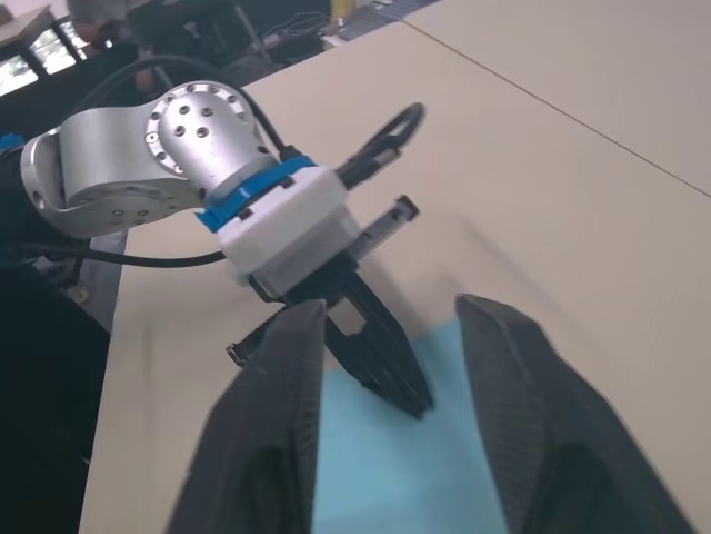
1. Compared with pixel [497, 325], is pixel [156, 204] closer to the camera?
no
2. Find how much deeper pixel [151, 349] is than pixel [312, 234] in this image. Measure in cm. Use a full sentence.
Pixel [151, 349] is farther from the camera than pixel [312, 234] by 13.1cm.
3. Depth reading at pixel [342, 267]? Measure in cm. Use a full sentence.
Judging by eye, pixel [342, 267] is 19.7cm from the camera.
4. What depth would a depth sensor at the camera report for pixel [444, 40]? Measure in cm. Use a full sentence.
The camera sees pixel [444, 40] at a depth of 56.8cm.
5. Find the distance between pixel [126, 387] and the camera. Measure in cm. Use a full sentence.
The depth of pixel [126, 387] is 29.3cm.
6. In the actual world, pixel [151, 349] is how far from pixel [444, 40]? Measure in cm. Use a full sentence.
Measured in 3D, the distance from pixel [151, 349] to pixel [444, 40] is 51.2cm.
